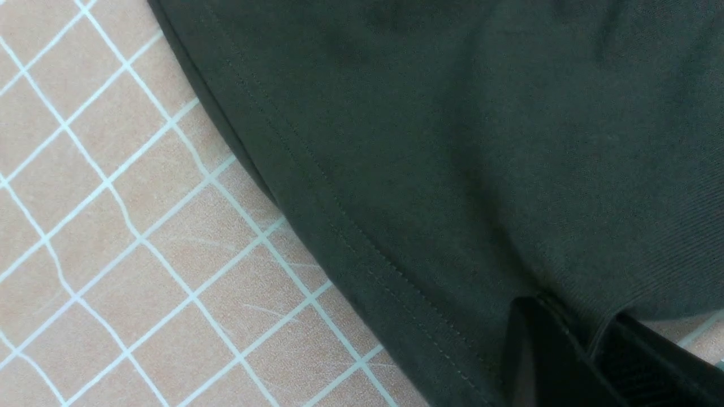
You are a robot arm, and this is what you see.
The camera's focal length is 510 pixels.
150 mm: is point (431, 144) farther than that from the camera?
yes
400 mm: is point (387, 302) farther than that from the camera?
no
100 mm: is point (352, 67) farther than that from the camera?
yes
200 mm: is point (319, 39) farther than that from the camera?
yes
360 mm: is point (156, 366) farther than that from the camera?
no
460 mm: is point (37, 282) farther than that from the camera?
no
